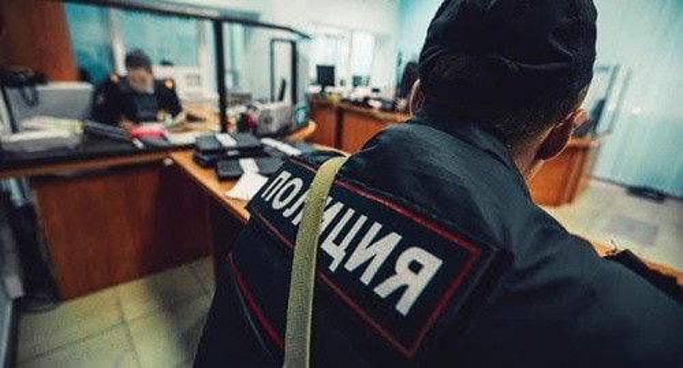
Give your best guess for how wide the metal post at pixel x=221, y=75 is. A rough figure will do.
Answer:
About 4cm.
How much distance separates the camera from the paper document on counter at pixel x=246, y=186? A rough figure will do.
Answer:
Roughly 136cm.
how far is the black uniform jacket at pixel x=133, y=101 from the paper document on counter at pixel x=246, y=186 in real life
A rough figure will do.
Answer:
My estimate is 166cm.
